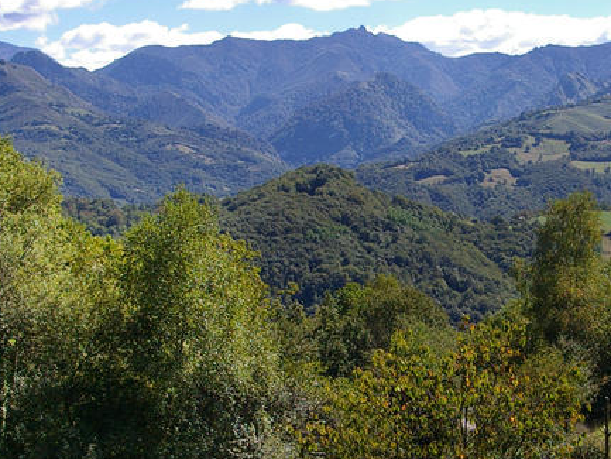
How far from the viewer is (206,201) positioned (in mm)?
25503

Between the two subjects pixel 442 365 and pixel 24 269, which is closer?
pixel 442 365

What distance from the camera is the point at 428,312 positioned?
6913 centimetres

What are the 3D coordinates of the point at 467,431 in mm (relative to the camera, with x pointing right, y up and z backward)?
(2421, -3008, -9988)

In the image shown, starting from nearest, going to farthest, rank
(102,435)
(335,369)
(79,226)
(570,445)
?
(570,445)
(102,435)
(79,226)
(335,369)

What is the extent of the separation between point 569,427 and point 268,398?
14.9m

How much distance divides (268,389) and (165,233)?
638 cm

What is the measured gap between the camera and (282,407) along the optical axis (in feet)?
78.1

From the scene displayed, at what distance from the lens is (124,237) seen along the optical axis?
27.1m

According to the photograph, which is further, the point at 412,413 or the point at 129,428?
the point at 129,428

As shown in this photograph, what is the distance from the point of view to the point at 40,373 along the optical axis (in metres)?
22.8

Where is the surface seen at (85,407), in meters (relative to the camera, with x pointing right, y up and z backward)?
(-7.20, -5.90, -22.85)

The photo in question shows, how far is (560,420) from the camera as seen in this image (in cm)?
1112

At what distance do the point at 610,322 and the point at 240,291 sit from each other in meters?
28.4

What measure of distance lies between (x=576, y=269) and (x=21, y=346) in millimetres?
35149

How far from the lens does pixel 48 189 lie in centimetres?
3830

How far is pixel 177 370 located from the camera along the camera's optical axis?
72.5ft

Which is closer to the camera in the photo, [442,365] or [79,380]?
[442,365]

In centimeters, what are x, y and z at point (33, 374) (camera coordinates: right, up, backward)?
(-883, -478, -2273)

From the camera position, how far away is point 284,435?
895 inches

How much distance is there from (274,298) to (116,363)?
8.79m

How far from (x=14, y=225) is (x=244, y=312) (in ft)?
36.4

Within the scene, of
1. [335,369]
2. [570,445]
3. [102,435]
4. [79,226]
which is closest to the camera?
[570,445]
